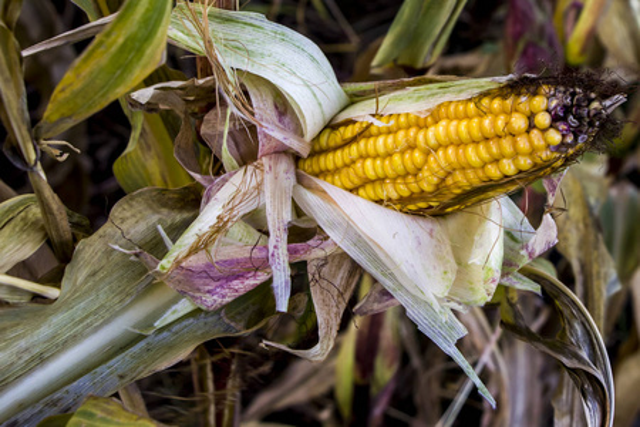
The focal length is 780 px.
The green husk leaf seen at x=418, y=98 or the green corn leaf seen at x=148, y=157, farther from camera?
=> green corn leaf
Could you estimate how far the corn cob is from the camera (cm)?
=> 37.1
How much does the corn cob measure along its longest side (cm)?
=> 15.9
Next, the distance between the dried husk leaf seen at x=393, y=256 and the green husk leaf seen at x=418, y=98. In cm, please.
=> 8.0
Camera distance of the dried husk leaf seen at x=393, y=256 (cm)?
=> 38.9
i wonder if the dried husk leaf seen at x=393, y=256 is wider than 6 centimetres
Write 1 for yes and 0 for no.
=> 0
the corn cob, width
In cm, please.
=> 5.0
